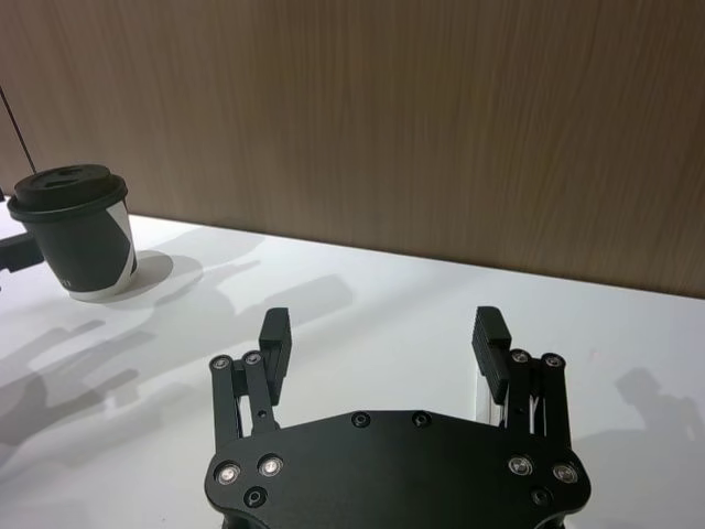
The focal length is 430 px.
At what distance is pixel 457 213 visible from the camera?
405mm

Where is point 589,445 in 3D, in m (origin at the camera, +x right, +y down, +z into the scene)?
(0.143, 0.111, 0.262)

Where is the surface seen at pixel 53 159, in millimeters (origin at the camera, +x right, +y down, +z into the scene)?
(-388, -136, 552)

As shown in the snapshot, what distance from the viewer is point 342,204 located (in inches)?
17.36

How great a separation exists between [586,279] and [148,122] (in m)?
0.48

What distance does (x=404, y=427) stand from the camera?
4.62 inches

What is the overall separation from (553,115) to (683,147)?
9.7 cm

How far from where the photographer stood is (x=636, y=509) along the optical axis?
0.23 metres

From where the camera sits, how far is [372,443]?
0.371ft

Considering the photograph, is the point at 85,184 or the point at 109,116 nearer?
the point at 85,184

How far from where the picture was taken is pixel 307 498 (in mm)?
101

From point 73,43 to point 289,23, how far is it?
10.16 inches

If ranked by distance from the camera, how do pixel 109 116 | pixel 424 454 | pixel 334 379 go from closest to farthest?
pixel 424 454, pixel 334 379, pixel 109 116

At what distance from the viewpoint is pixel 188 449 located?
268mm

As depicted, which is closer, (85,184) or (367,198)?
(85,184)

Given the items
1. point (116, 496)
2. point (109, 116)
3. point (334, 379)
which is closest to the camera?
point (116, 496)

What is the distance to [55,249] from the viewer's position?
1.156 feet

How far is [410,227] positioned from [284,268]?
5.14 inches

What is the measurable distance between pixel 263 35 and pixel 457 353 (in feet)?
1.06

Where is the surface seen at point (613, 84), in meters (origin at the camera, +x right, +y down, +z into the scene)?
(0.193, -0.135, 0.320)

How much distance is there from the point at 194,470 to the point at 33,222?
0.765 feet

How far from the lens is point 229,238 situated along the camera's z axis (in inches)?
19.04

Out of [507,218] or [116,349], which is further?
[507,218]
